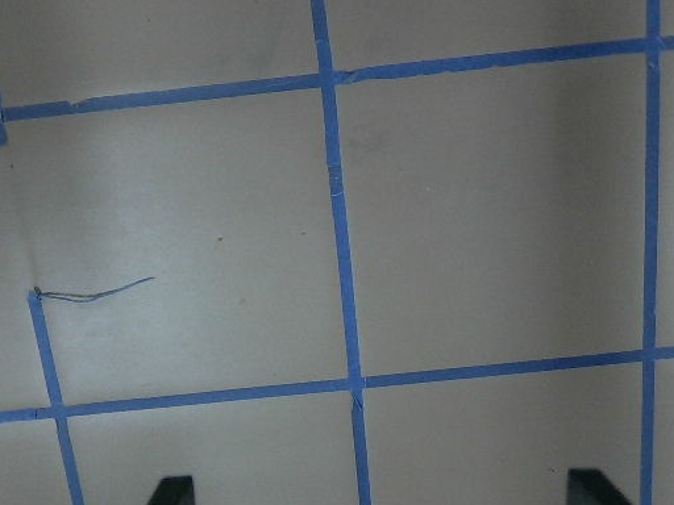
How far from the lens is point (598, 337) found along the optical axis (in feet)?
1.624

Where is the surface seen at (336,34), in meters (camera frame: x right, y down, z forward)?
(-0.001, -0.157, 0.446)

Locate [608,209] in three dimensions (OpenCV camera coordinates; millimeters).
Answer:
(209, -33, 474)

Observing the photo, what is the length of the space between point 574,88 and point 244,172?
25.3 centimetres

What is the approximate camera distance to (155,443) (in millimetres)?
509

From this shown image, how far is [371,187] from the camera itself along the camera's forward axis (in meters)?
0.469

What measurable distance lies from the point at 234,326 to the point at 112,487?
0.181 metres

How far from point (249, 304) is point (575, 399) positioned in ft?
0.917

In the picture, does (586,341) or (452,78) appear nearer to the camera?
(452,78)

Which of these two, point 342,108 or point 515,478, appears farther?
point 515,478

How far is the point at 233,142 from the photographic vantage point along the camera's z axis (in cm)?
46.0

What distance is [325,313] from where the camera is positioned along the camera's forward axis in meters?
0.488

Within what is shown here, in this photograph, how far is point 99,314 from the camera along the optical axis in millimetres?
486

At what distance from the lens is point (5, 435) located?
0.506m

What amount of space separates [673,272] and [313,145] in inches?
11.80

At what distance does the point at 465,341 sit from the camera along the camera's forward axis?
19.45 inches

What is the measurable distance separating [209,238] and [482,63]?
9.54 inches

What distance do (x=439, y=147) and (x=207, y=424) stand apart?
0.292 m

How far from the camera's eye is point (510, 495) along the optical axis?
0.523m

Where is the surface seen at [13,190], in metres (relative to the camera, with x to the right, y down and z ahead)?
(-0.246, -0.048, 0.465)

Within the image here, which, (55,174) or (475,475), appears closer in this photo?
(55,174)
